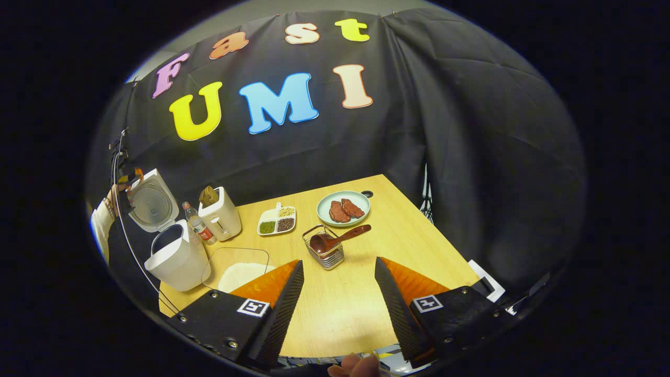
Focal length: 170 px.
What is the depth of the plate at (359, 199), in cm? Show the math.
Actual span ~ 20.3 cm
Edge pixels: (316, 208), (370, 208)
Apparent span = 370 - 316 = 54 px
Depth = focal length * actual span / apparent span = 170 * 20.3 / 54 = 63.9 cm
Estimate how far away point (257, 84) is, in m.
0.553
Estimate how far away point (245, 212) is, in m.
0.707
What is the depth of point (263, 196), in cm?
84.2
